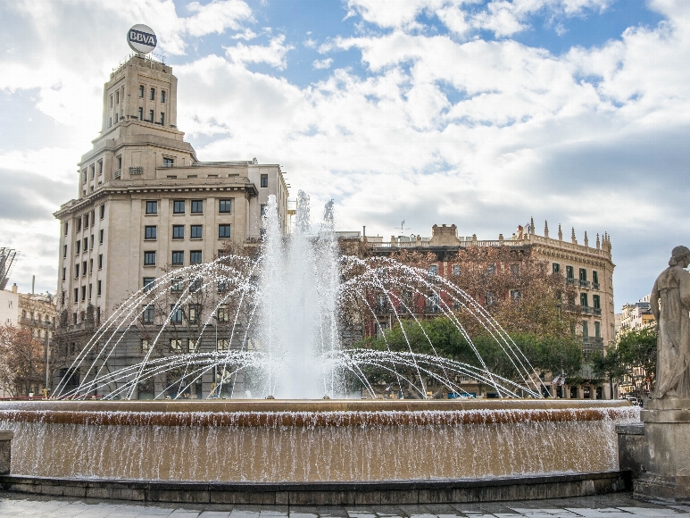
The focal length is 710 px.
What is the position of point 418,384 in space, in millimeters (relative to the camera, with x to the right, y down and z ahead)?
(4292, 7381, 42055)

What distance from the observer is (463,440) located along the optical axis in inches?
477

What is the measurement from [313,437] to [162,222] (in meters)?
57.9

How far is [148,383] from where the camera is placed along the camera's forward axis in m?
60.8

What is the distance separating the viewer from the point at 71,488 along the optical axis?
423 inches

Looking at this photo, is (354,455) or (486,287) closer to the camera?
(354,455)

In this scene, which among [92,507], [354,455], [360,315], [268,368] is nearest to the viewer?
[92,507]

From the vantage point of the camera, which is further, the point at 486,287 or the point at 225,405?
the point at 486,287

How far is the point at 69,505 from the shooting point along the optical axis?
1001cm

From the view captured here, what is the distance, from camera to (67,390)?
221ft

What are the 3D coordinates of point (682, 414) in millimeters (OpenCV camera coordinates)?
(5261, 2432, 11348)

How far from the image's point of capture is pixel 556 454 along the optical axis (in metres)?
13.2

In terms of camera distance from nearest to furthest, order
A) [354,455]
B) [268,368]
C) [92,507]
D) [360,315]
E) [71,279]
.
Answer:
1. [92,507]
2. [354,455]
3. [268,368]
4. [360,315]
5. [71,279]

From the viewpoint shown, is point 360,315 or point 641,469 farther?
point 360,315

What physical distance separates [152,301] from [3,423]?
4666 cm

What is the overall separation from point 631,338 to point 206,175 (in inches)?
1632

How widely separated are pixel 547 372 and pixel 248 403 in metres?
52.1

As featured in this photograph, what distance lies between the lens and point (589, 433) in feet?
45.1

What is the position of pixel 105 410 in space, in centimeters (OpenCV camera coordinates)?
(-408, 258, 1195)

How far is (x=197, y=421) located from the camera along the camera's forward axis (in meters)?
11.1

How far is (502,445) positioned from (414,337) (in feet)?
94.9

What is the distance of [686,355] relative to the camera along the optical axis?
1160 centimetres

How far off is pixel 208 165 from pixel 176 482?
6264 cm
